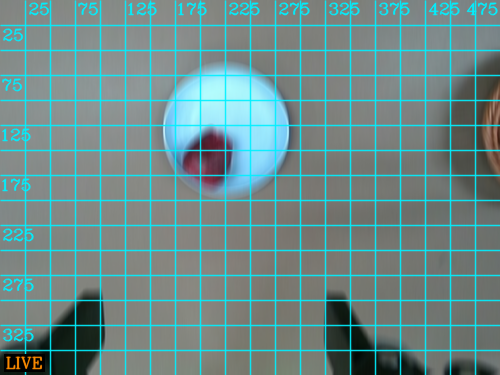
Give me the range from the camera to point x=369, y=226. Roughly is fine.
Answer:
Approximately 0.64 meters
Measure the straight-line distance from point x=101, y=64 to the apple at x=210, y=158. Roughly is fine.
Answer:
Approximately 0.24 meters
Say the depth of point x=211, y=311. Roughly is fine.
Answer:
Approximately 0.67 meters
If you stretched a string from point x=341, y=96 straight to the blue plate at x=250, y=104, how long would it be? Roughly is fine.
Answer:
Approximately 0.15 meters
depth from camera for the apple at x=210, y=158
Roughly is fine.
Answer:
Approximately 0.55 meters
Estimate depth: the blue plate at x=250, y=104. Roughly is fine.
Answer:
Approximately 0.60 meters
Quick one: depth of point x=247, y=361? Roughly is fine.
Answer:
Approximately 0.68 meters
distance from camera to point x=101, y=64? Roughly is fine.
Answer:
Approximately 0.59 meters
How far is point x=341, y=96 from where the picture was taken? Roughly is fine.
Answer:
Approximately 0.60 meters
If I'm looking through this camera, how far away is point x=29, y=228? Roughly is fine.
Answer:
Approximately 0.64 meters
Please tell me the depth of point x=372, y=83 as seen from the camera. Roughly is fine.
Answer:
Approximately 0.59 meters
